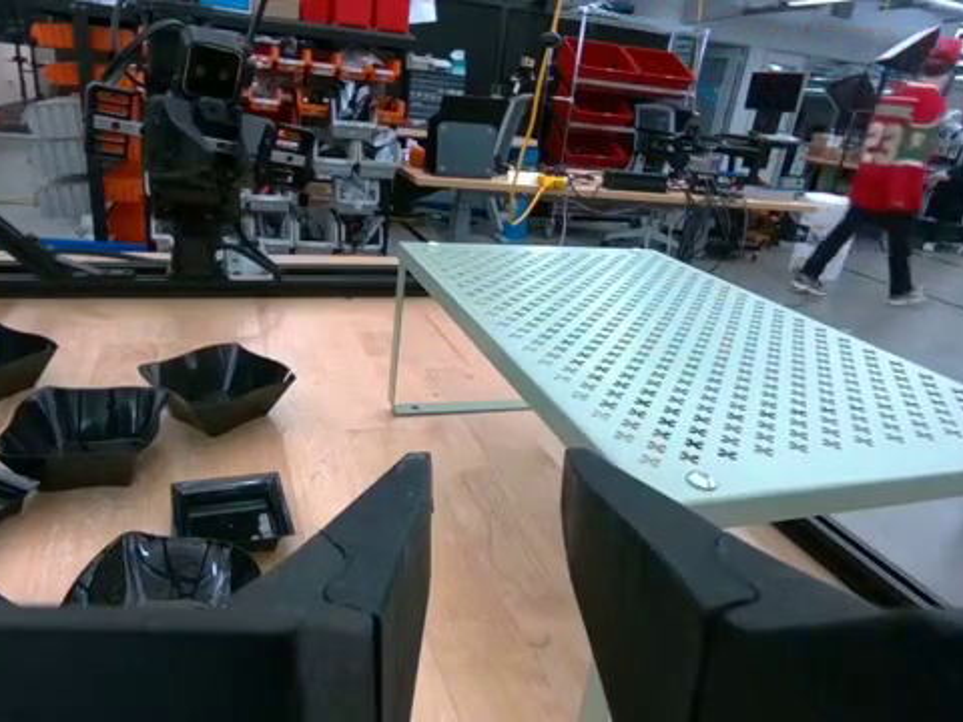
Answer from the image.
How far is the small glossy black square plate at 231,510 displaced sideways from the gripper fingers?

Left by 4.8 in

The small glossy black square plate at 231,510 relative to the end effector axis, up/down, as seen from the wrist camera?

Down by 5.9 in

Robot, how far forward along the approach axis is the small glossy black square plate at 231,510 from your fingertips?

8.6 in

